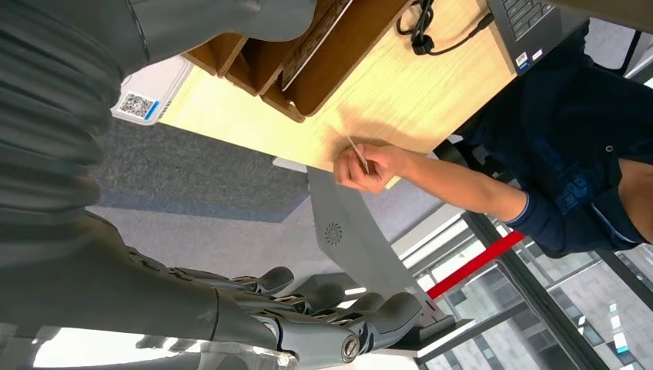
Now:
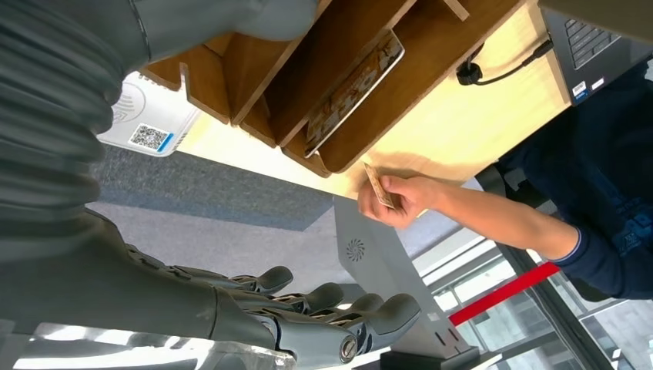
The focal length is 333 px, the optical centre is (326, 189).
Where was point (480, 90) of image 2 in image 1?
[433, 60]
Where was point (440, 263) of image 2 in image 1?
[417, 246]
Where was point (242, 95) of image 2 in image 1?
[225, 51]
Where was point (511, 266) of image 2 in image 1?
[483, 244]
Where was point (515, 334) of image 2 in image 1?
[491, 312]
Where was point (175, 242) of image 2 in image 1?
[152, 241]
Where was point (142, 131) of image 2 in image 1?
[130, 99]
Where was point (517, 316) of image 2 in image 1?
[492, 294]
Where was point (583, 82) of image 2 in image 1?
[524, 53]
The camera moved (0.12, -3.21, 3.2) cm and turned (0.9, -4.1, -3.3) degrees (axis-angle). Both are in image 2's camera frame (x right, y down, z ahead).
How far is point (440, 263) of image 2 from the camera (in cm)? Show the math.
In image 1: (417, 246)
Lens distortion: small
Corrected for the turn = (417, 246) rotated by (-0.9, 4.1, 3.3) degrees = (440, 259)
Shift in y = 259 - 263 = -4 px, too small to triangulate
Depth ≈ 318.3 cm
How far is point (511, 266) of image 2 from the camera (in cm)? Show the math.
In image 1: (483, 244)
Lens distortion: small
Corrected for the turn = (483, 244) rotated by (-0.9, 4.1, 3.3) degrees = (510, 262)
Shift in y = 262 - 266 = -4 px, too small to triangulate
Depth ≈ 298.0 cm
